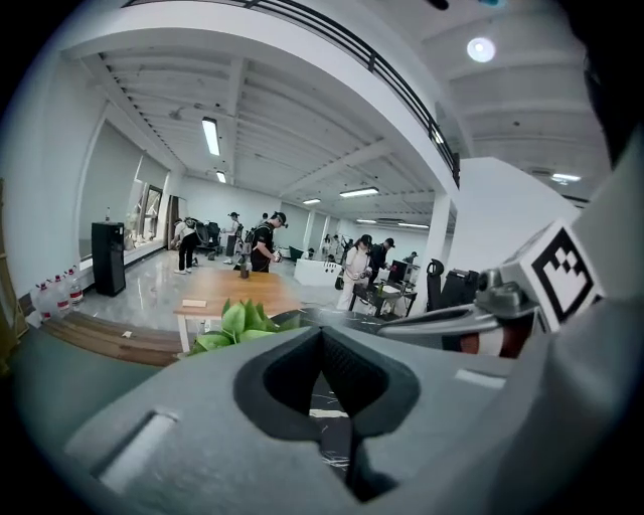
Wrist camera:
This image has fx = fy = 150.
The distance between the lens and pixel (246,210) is 15.7ft.
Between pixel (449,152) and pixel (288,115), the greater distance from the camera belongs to pixel (449,152).
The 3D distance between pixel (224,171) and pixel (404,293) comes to 18.2ft.
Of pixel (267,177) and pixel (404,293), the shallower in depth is pixel (404,293).
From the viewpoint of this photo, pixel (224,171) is 12.6ft away.
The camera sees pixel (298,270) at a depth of 14.7ft.
